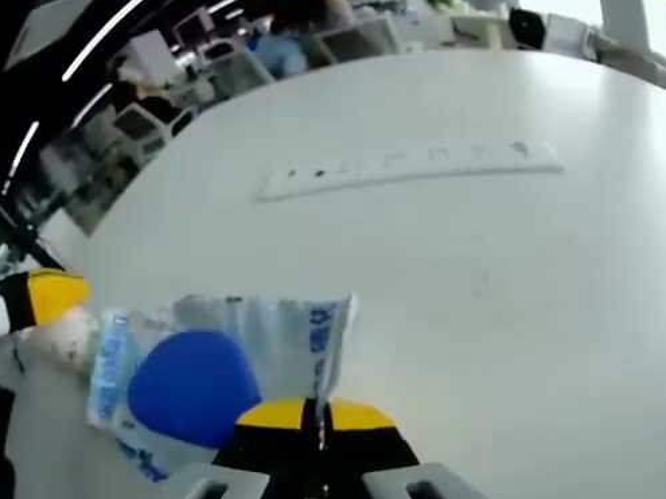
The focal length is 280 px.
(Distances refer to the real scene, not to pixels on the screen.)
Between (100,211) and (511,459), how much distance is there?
183.40 inches

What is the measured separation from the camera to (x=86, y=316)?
185mm

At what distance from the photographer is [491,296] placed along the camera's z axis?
141mm

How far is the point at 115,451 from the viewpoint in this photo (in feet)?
0.406

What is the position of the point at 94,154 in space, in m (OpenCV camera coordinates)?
(-3.861, -1.705, 3.288)

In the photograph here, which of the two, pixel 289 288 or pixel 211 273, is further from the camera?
pixel 211 273

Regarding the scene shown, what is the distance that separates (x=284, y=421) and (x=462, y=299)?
0.114 meters

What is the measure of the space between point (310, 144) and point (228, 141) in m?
0.202

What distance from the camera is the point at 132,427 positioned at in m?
0.125

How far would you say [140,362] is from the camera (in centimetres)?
16.4

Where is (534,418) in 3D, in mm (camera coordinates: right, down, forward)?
(97, 75, 90)

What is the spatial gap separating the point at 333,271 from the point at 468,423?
0.123 meters

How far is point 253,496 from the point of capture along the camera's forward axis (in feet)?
0.145

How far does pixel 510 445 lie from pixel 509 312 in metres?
0.071

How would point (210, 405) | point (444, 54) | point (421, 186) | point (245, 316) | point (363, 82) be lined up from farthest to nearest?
point (444, 54), point (363, 82), point (421, 186), point (245, 316), point (210, 405)

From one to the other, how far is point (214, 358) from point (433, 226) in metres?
0.163

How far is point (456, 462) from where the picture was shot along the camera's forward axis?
9.1 cm

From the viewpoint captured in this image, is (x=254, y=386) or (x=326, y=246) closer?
(x=254, y=386)

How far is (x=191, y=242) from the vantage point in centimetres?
26.3

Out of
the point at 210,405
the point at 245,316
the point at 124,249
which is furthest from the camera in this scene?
the point at 124,249

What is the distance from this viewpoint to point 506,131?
0.245m

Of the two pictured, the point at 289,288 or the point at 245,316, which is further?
the point at 289,288

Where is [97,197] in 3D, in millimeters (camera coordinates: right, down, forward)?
(-3699, -938, 3338)
